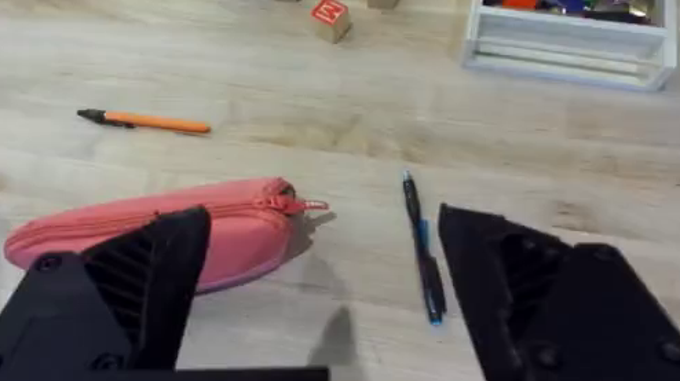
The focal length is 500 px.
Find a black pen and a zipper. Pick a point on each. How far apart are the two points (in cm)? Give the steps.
Black pen: pixel (430, 277), depth ≈ 42.2 cm
Zipper: pixel (280, 205), depth ≈ 39.3 cm
Gap across the image ≈ 13.8 cm
Depth gap = 42.2 - 39.3 = 2.9 cm
Total distance = √(gap across the image² + depth gap²) = √(13.8² + 2.9²) = 14.1 cm
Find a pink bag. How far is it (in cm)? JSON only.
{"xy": [249, 205], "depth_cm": 38.9}
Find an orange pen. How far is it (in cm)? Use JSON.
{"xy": [117, 118], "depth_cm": 52.1}
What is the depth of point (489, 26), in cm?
49.8
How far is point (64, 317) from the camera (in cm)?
11.9
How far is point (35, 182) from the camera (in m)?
0.51
